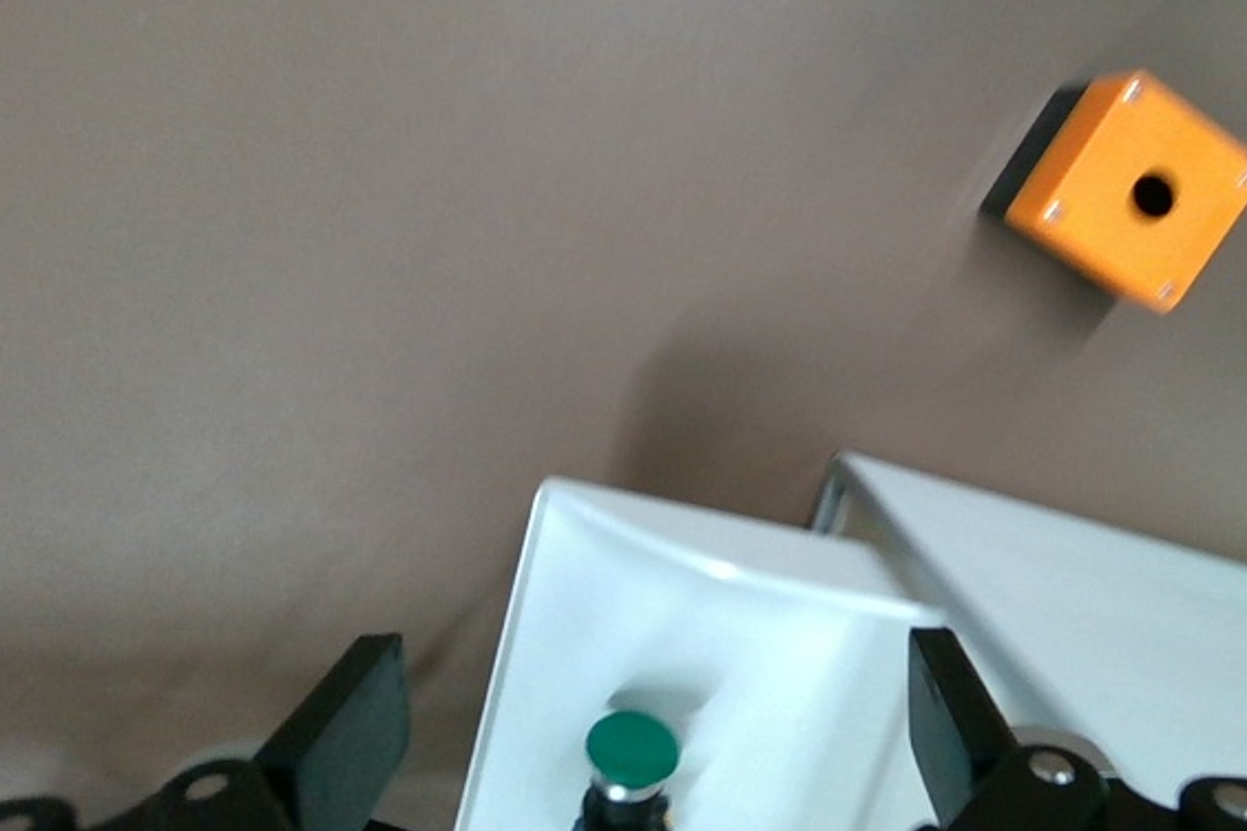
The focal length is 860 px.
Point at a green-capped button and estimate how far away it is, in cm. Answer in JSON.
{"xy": [631, 745], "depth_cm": 33.6}
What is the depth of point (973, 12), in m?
0.399
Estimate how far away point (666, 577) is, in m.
0.349
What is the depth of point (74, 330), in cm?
38.8
